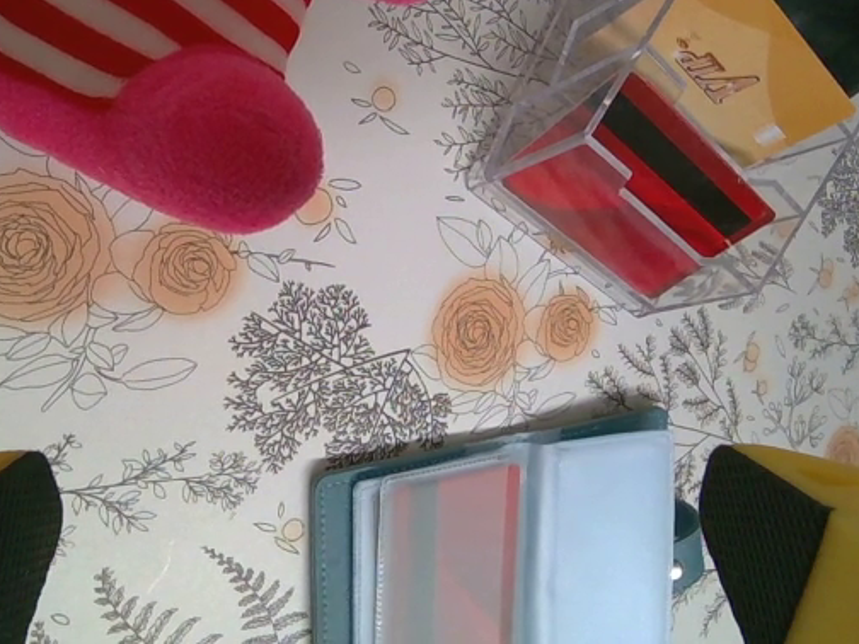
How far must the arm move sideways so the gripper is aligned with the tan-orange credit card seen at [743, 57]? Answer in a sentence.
In the left-right direction, the tan-orange credit card seen at [743, 57] is displaced from the claw by 12 centimetres right.

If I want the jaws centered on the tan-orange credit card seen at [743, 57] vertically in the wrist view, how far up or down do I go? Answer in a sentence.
In the wrist view, the vertical jog that puts the tool tip in line with the tan-orange credit card seen at [743, 57] is 3 centimetres up.

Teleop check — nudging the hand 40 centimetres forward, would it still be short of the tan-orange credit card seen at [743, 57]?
no

